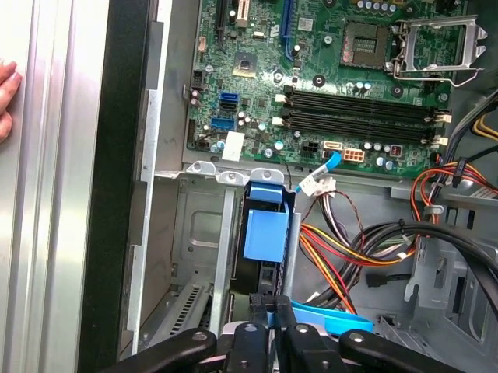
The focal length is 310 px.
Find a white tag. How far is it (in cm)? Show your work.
Pixel: (234, 143)
Opposite edges: (230, 160), (237, 132)
Size in pixels = √((237 − 230)² + (160 − 132)²) = 29 px
Actual size ≈ 2.3 cm
Distance from the camera = focal length × actual size ÷ size in pixels = 310 × 2.3 ÷ 29 = 24.6 cm
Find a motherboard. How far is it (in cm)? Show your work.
Pixel: (292, 74)
Opposite edges: (194, 70), (451, 90)
Size in pixels = √((451 − 194)² + (90 − 70)²) = 258 px
Actual size ≈ 24.5 cm
Distance from the camera = focal length × actual size ÷ size in pixels = 310 × 24.5 ÷ 258 = 29.4 cm
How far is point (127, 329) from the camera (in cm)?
15.6
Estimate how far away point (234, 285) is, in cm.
16.8
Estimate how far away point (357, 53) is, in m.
0.291
